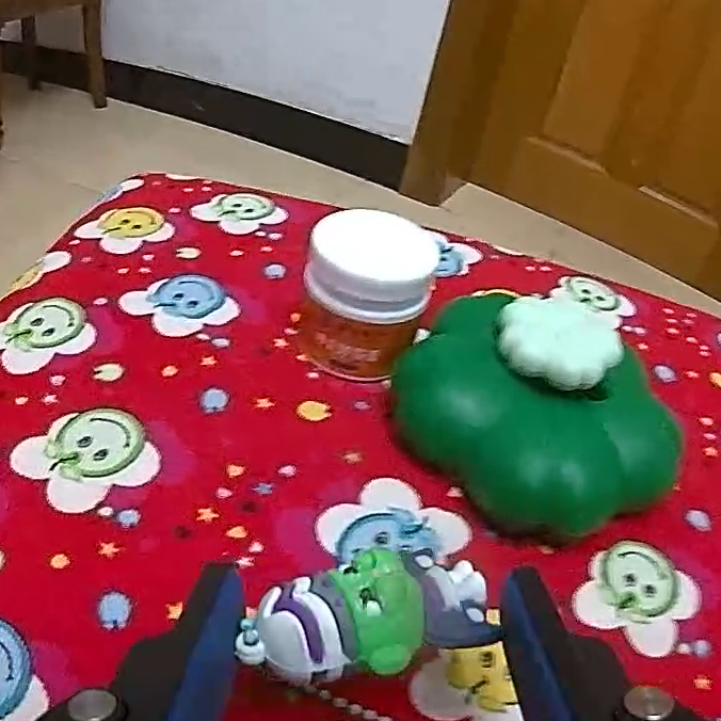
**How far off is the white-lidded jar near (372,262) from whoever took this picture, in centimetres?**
18.9 centimetres

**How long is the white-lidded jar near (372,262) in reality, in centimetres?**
5.4 centimetres

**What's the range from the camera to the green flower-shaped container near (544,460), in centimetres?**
17.3 centimetres

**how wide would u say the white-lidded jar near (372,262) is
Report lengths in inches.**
1.5 inches

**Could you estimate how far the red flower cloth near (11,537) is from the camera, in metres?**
0.143 metres

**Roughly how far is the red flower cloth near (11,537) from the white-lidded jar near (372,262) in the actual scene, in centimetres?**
12.6 centimetres

